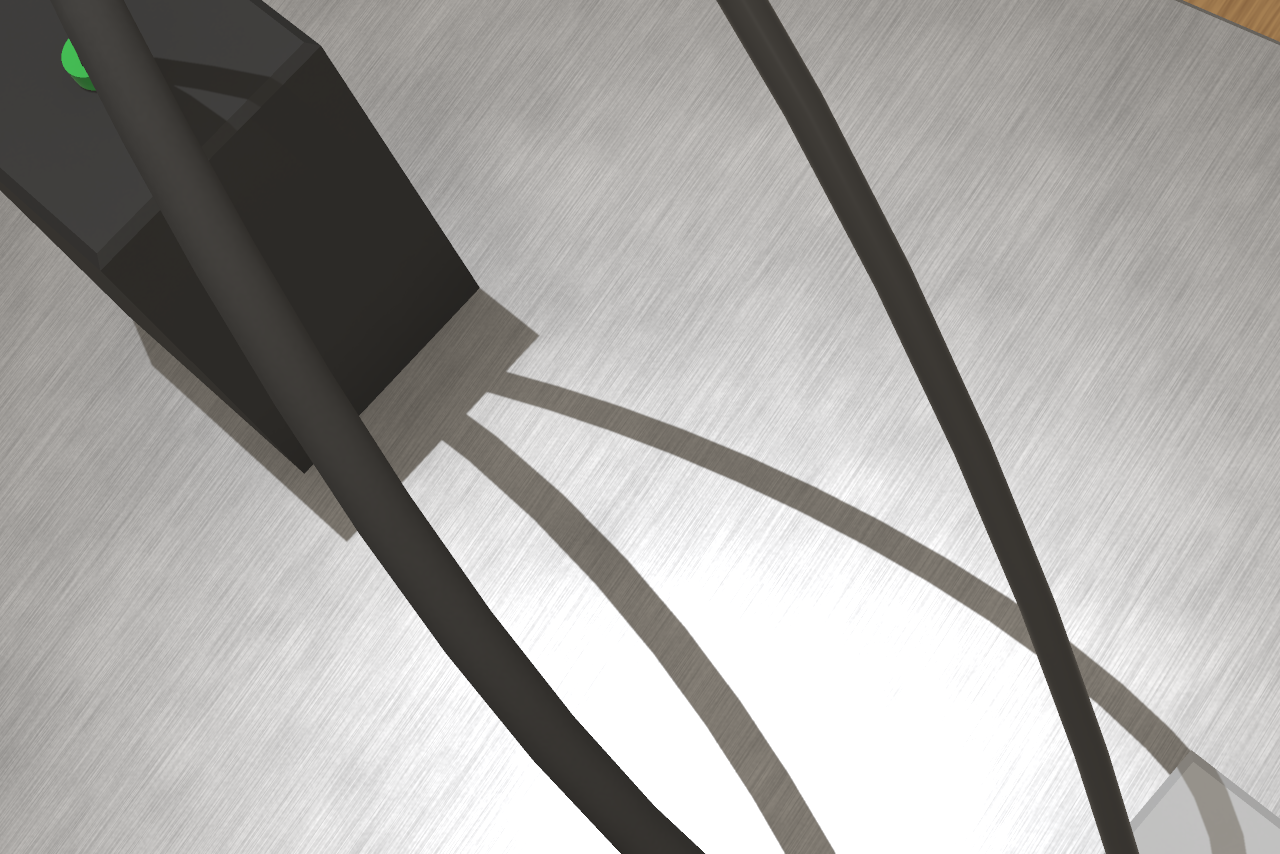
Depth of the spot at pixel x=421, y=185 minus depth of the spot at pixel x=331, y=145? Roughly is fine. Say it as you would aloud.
Ten centimetres.
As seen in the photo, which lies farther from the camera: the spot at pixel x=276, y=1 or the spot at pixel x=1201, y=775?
The spot at pixel x=276, y=1.
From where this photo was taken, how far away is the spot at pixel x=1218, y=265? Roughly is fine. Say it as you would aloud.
Forty-nine centimetres.
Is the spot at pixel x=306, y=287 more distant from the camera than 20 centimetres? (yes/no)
Yes.
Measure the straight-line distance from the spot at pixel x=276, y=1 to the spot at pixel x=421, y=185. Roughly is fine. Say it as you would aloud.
Eight centimetres.
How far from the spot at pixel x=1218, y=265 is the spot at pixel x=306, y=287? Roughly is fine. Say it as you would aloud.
Twenty-one centimetres.
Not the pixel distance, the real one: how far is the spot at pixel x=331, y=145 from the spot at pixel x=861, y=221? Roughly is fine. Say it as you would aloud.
Twenty-one centimetres.
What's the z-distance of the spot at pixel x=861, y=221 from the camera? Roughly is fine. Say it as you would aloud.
Twenty-seven centimetres.
